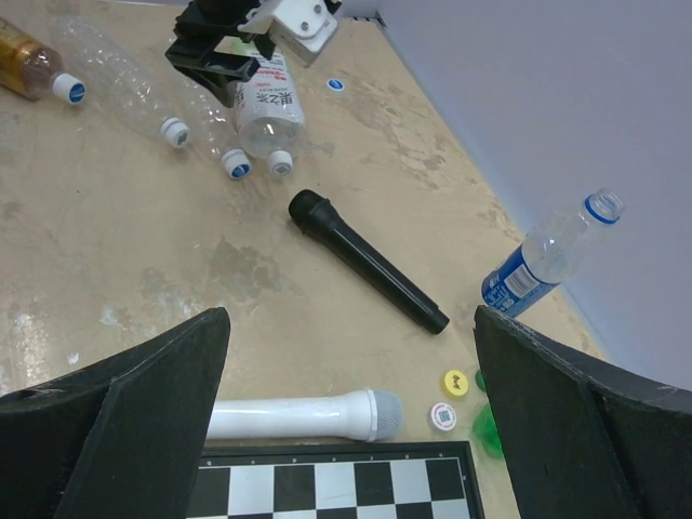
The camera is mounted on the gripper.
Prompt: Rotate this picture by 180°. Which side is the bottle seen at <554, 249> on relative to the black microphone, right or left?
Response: left

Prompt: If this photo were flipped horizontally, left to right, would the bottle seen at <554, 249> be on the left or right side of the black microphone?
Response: left

